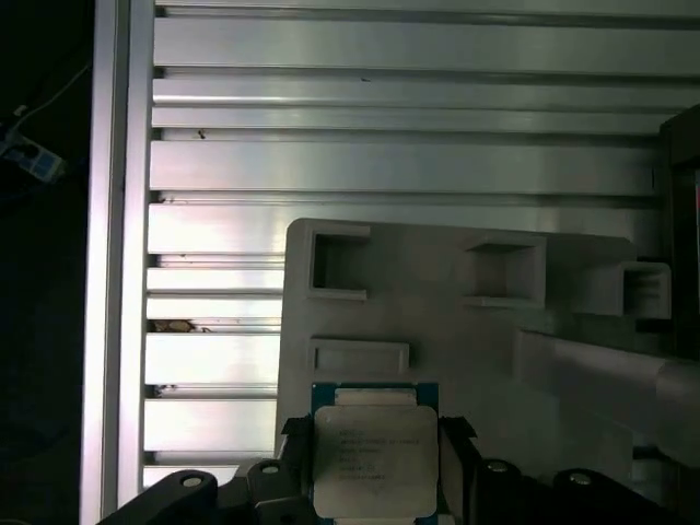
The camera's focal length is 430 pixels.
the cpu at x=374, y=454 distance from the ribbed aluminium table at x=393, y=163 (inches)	7
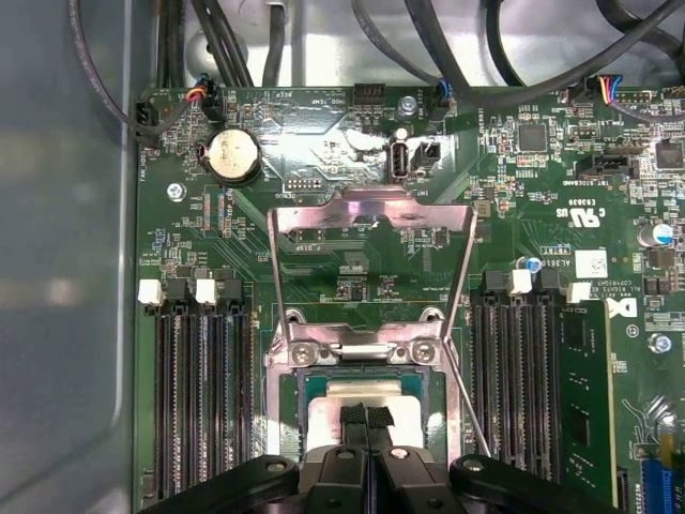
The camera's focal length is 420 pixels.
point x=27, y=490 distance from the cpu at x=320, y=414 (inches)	3
